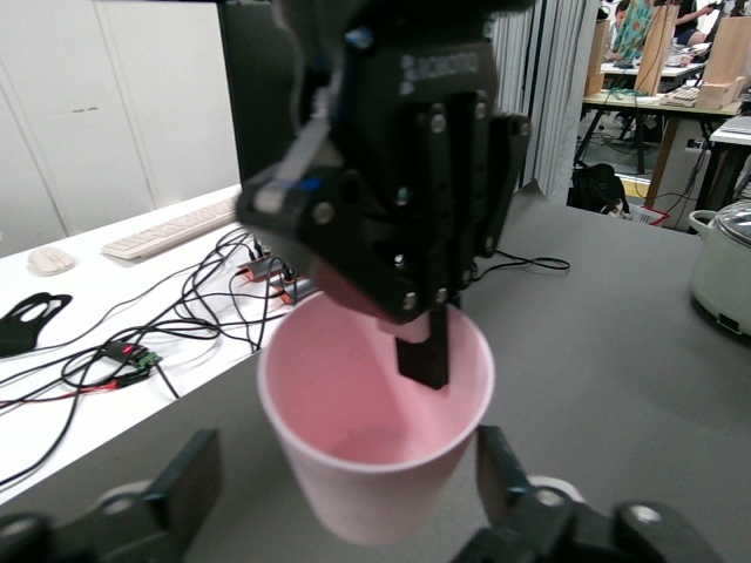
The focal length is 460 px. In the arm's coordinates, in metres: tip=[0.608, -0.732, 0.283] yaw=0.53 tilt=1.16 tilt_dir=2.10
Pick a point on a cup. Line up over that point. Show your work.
Cup: at (376, 440)
Spot straight below the gripper: (350, 458)
Offset right in the picture ≈ 0.007 m
Offset up in the picture ≈ 0.048 m
Picture right, in the arm's axes = (cos(yaw), sin(yaw)) = (cos(0.53), sin(0.53)) = (0.863, 0.506)
Picture up, in the arm's axes = (-sin(yaw), cos(yaw)) = (-0.506, 0.863)
Move = offset right × picture right + offset up × picture up = 0.007 × (0.863, 0.506) + 0.048 × (-0.506, 0.863) = (-0.018, 0.045) m
Goal = tip + move = (0.608, -0.732) + (-0.018, 0.045) = (0.590, -0.687) m
Length of the move = √((-0.018)² + 0.045²) = 0.048 m
Already lined up (within 0.02 m)? 0.048 ≥ 0.02, so no
